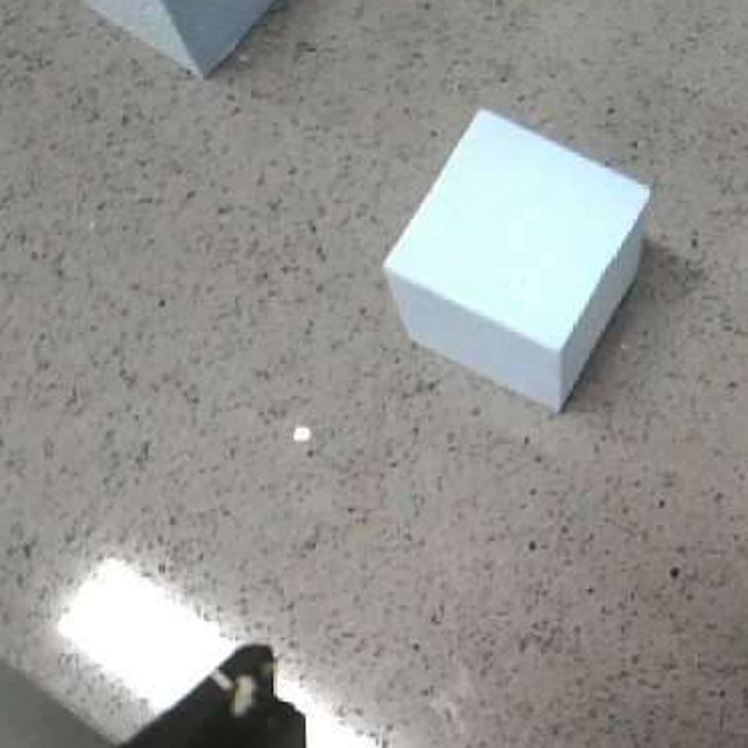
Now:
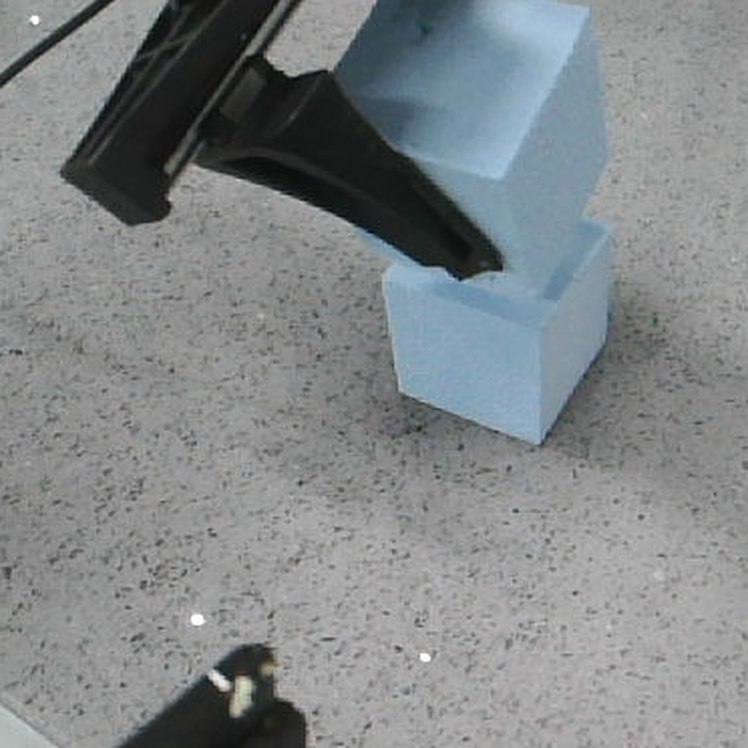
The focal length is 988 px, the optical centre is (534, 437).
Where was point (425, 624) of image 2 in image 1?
[441, 621]
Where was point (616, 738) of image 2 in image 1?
out of view
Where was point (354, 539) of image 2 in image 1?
[369, 523]
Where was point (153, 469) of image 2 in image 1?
[158, 431]
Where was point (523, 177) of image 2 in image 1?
moved
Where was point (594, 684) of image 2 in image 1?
[604, 691]
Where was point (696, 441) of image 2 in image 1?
[727, 408]
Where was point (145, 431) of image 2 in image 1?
[144, 382]
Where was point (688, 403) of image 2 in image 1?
[723, 358]
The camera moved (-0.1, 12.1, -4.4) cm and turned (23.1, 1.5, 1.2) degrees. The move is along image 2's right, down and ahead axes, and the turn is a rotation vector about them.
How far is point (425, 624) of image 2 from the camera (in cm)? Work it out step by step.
Match in image 1: (441, 621)
Lens distortion: small
With the camera's turn undone = (441, 621) rotated by (-23.1, -1.5, -1.2) degrees = (404, 1099)
Disparity in y = 1099 - 624 = 475 px
Pixels from centre = 1099 - 437 = 662 px
Depth = (focal length * move down - pixels from centre * move ahead) / disparity = (988 * 12.1 - 662 * (-4.4)) / 475 = (11954.8 - (-2912.8)) / 475 = 14867.6 / 475 = 31.3 cm
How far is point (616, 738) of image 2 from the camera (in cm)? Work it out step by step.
Match in image 1: out of view, so can't triangulate
Depth ≈ 29.0 cm
